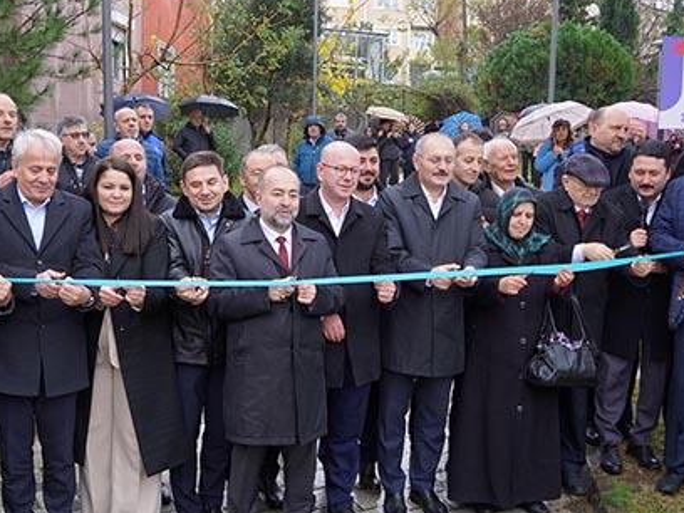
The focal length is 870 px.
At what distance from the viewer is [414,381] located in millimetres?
5279

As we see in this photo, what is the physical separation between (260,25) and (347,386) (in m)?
17.5

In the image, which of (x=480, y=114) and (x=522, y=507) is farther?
(x=480, y=114)

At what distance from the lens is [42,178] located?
4.30 meters

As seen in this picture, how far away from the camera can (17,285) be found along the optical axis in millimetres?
4252

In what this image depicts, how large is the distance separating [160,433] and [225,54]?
17.7m

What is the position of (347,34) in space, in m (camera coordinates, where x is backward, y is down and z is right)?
(-26.82, -6.77, 0.16)

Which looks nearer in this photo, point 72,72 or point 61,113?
point 72,72

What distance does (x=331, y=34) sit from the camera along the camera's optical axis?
24002 millimetres

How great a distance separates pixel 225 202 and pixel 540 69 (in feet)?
68.7

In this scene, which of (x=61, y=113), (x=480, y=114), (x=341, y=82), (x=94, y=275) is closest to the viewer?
(x=94, y=275)

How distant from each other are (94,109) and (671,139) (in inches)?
547

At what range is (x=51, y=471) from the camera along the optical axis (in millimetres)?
4498

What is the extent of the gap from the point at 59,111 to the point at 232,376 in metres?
14.5

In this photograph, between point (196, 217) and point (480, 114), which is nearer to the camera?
point (196, 217)

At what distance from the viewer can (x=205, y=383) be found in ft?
16.1

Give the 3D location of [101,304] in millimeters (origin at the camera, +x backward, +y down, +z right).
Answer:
(-4352, 242, -1221)

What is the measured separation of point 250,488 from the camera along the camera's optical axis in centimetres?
454

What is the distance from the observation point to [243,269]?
4469 millimetres

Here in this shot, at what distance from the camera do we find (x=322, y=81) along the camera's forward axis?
899 inches

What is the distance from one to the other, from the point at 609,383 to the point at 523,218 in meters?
1.48

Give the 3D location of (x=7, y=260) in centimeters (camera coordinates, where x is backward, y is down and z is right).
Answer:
(-428, 2, -168)

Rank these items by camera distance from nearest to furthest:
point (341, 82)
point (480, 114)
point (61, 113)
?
point (61, 113) < point (341, 82) < point (480, 114)
